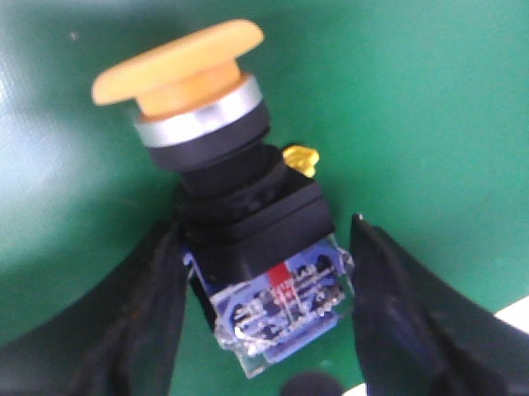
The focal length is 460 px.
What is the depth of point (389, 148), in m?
0.130
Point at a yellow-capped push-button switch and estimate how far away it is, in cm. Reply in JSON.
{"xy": [183, 75], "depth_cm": 9.0}
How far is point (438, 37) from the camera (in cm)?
12.9
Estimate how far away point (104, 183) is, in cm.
11.2
